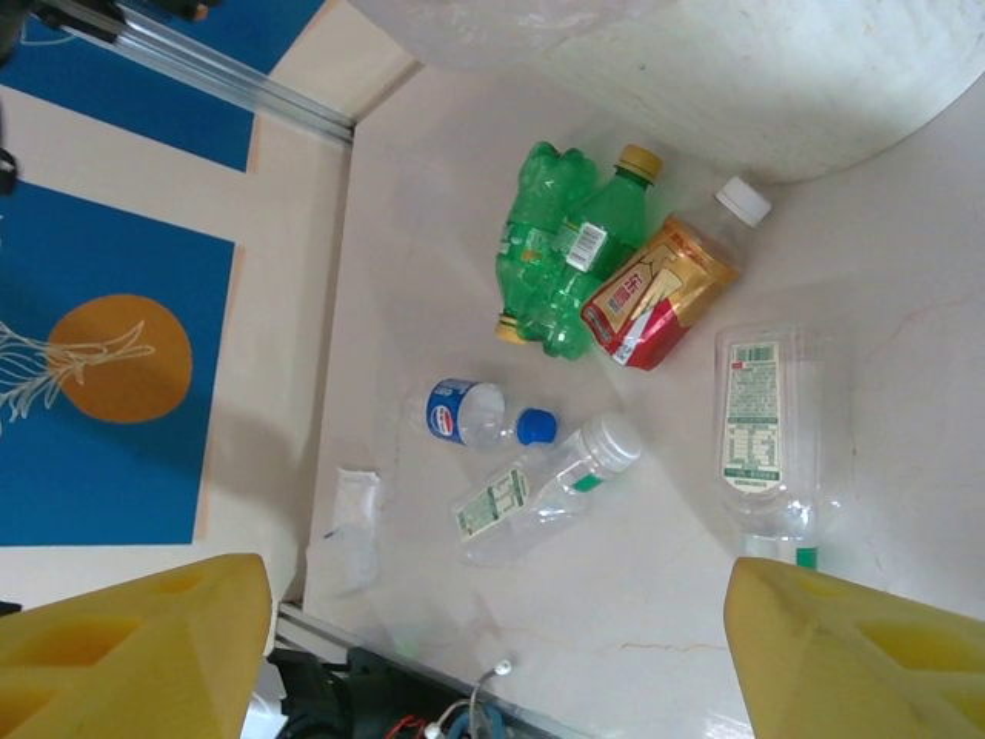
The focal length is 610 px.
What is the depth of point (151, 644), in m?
0.065
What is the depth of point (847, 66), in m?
0.268
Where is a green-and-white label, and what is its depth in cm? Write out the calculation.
Position in the image: (750, 450)
Endpoints: (751, 344), (751, 491)
Span in the image = 491 - 344 = 147 px
Actual span: about 7.6 cm
Depth = focal length * actual span / span in the image = 610 * 7.6 / 147 = 31.5 cm
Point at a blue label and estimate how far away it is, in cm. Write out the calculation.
Position in the image: (447, 399)
Endpoints: (440, 438), (456, 379)
Span in the image = sqrt((456 - 440)^2 + (438 - 379)^2) = 61 px
Actual span: about 5.3 cm
Depth = focal length * actual span / span in the image = 610 * 5.3 / 61 = 53.0 cm
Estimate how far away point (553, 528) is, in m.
0.443
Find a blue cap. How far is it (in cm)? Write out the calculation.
Position in the image: (534, 424)
Endpoints: (516, 426), (557, 426)
Span in the image = 557 - 516 = 41 px
Actual span: about 3.3 cm
Depth = focal length * actual span / span in the image = 610 * 3.3 / 41 = 49.1 cm
